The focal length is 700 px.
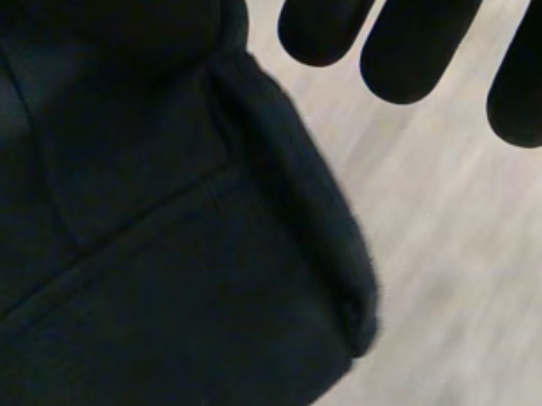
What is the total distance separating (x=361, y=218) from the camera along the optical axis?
60.7cm

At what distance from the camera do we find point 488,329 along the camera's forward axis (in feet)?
1.803

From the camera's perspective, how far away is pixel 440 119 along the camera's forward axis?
607mm

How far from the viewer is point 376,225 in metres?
0.601

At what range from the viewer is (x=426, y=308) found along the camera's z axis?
1.868 feet

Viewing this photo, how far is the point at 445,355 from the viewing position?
1.820ft

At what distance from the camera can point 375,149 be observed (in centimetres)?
61.9

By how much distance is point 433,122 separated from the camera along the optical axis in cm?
60.8
